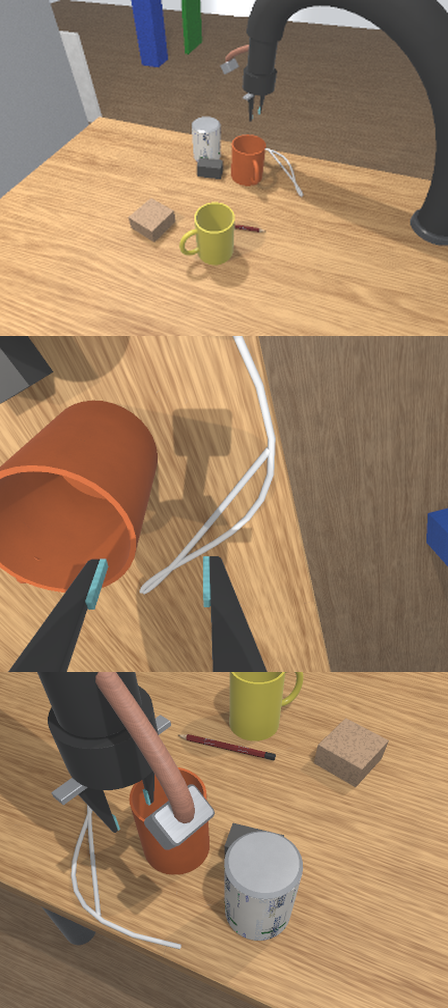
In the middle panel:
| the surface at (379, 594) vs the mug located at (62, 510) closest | The mug located at (62, 510). |
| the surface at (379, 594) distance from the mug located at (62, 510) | 1649 mm. |
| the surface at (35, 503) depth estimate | 207 mm. |
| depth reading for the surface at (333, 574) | 1491 mm. |
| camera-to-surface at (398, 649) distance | 1847 mm. |
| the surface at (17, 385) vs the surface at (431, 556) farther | The surface at (431, 556). |
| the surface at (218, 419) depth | 234 mm. |
